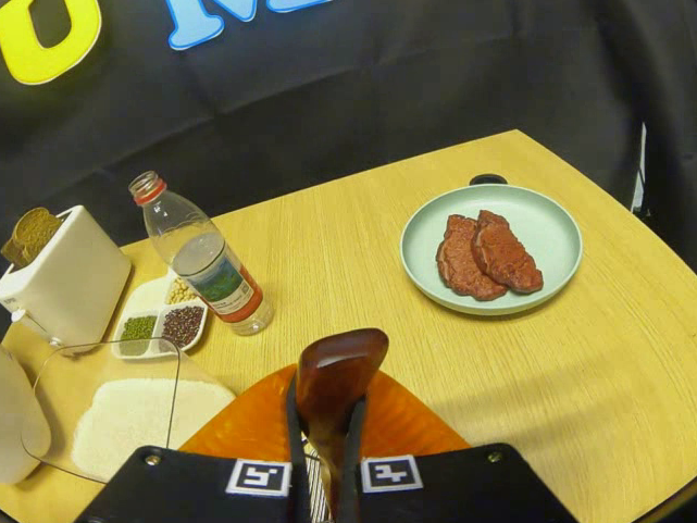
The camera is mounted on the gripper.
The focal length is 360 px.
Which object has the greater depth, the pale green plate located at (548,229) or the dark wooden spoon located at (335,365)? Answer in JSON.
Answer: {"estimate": "pale green plate"}
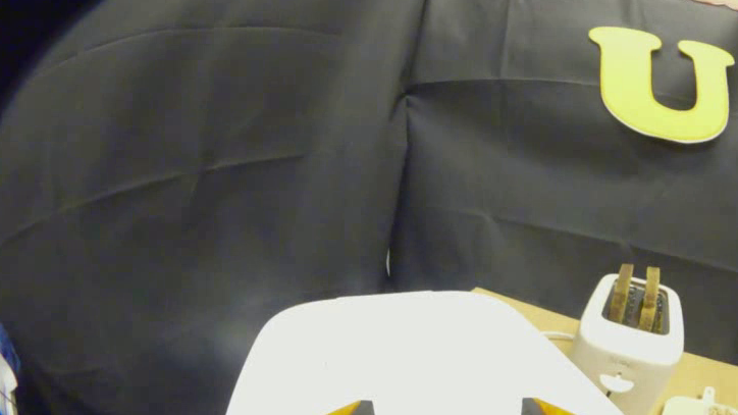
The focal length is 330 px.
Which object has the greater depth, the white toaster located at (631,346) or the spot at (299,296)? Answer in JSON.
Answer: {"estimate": "spot at (299,296)"}
